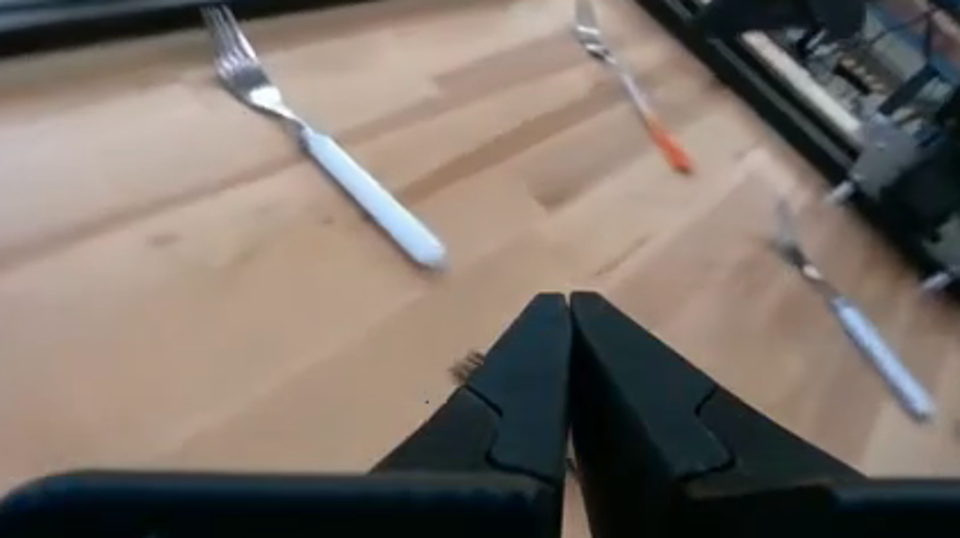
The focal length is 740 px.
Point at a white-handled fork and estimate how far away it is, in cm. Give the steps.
Pixel: (245, 80)
Opposite edges: (207, 28), (424, 265)
Size in the image = √((424 - 207)² + (265 - 28)²) = 321 px
Actual size ≈ 16.8 cm
Depth = focal length × actual size / size in the image = 740 × 16.8 / 321 = 38.7 cm
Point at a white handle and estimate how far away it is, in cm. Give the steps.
Pixel: (368, 192)
Opposite edges: (303, 127), (441, 266)
Size in the image = √((441 - 303)² + (266 - 127)²) = 196 px
Actual size ≈ 9.9 cm
Depth = focal length × actual size / size in the image = 740 × 9.9 / 196 = 37.4 cm
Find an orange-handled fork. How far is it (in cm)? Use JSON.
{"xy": [584, 19], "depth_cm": 62.8}
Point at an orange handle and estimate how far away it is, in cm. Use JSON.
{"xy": [676, 156], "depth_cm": 55.1}
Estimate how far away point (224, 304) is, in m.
0.291
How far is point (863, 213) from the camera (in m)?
0.649
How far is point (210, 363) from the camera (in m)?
0.273
